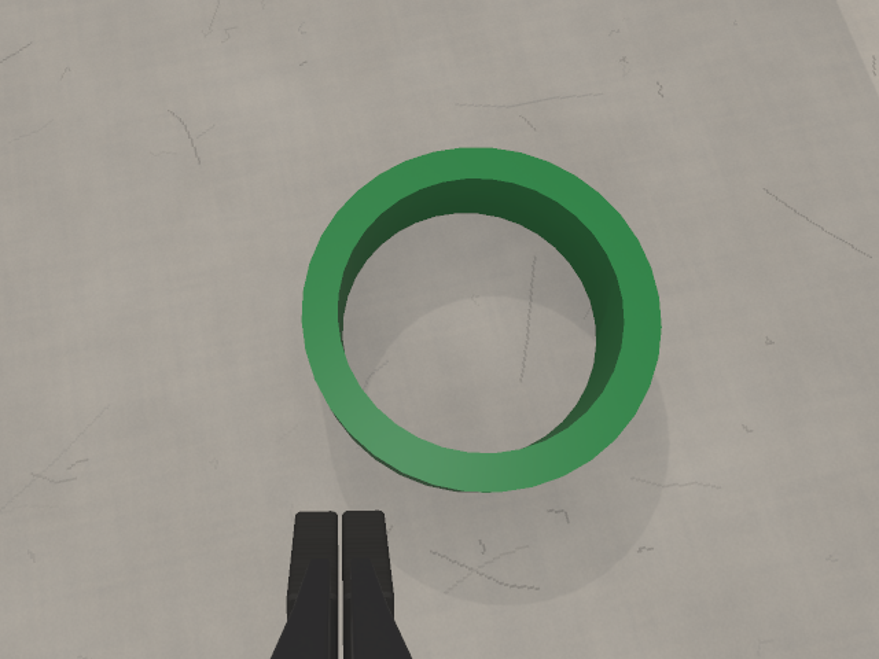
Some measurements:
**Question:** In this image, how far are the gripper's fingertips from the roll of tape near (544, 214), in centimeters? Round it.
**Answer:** 12 cm

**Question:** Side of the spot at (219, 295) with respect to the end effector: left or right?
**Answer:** left

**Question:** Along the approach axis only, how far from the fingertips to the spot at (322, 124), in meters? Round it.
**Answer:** 0.13 m

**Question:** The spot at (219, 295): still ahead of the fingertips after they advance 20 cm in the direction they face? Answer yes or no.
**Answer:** no

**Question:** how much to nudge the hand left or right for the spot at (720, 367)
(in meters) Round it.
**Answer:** right: 0.11 m

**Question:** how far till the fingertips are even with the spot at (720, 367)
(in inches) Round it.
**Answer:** 3 in

